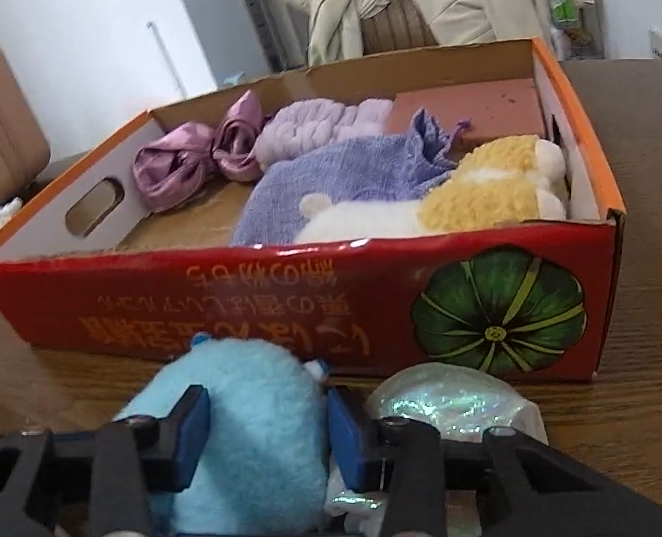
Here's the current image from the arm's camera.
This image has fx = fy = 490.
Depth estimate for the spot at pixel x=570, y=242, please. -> It's 12.5 cm away.
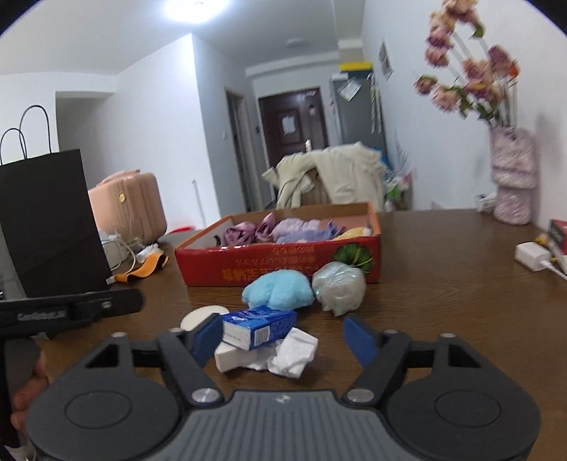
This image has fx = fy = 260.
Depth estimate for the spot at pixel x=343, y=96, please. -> It's 255.0 cm away.
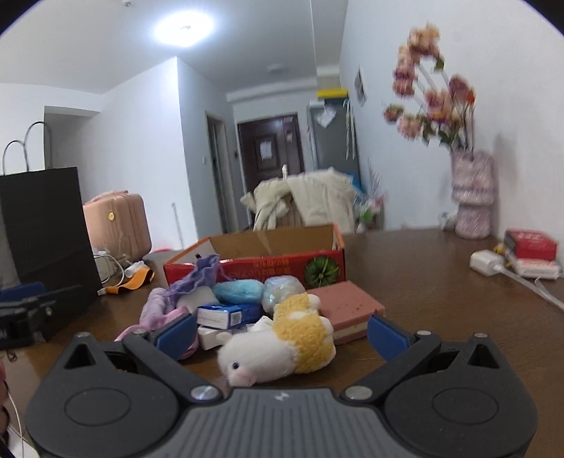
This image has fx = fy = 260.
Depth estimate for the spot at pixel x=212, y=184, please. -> It's 347.9 cm away.
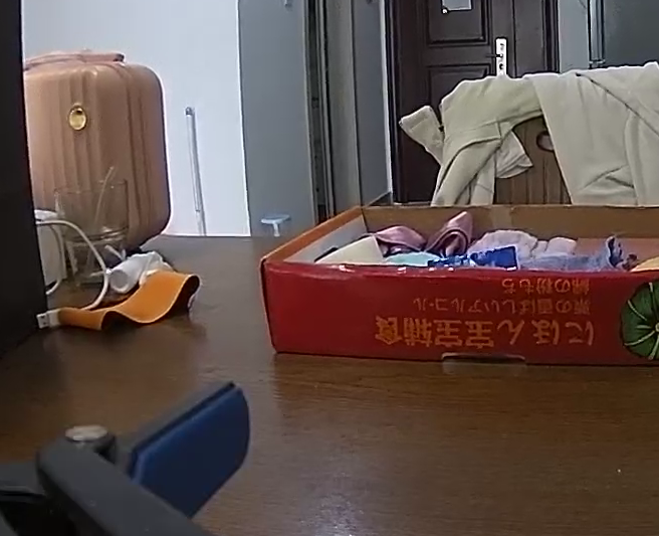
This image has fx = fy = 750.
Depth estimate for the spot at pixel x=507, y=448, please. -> It's 39.0 cm away.
